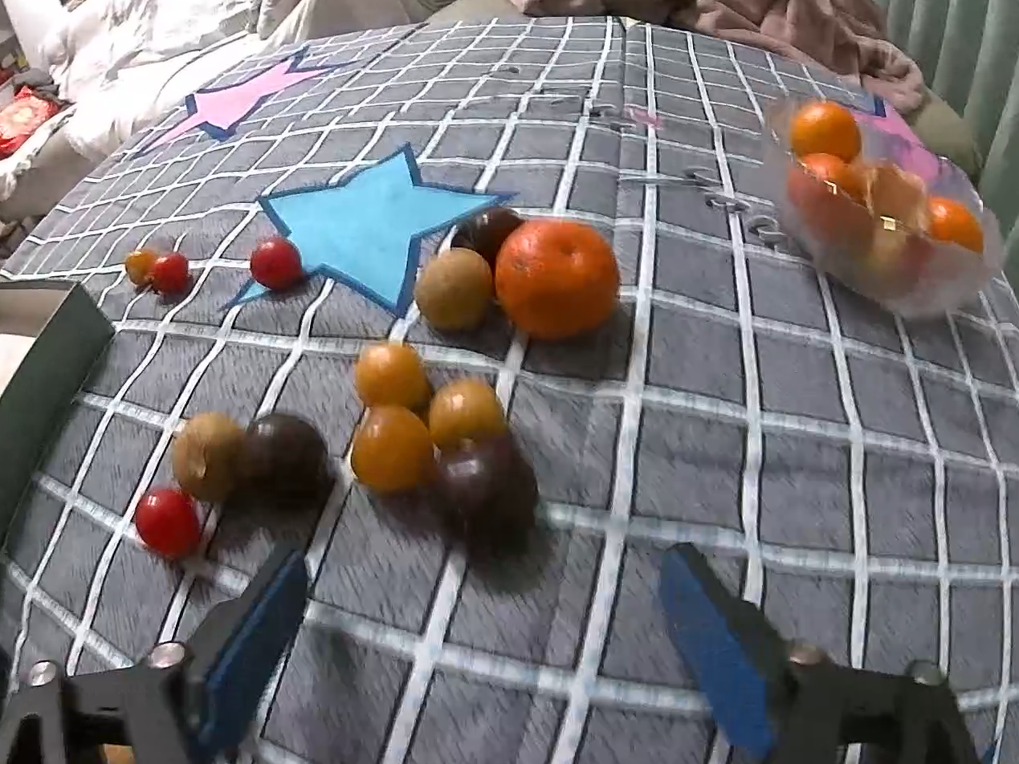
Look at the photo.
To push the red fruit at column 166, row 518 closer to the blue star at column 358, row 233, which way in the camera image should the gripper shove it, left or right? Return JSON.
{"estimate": "right"}

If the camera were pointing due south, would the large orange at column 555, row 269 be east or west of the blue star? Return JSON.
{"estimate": "west"}

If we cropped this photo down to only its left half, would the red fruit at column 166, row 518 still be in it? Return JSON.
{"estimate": "yes"}

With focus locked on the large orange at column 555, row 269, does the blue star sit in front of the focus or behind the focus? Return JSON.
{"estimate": "behind the focus"}

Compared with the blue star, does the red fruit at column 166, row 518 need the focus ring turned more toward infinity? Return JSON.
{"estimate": "no"}

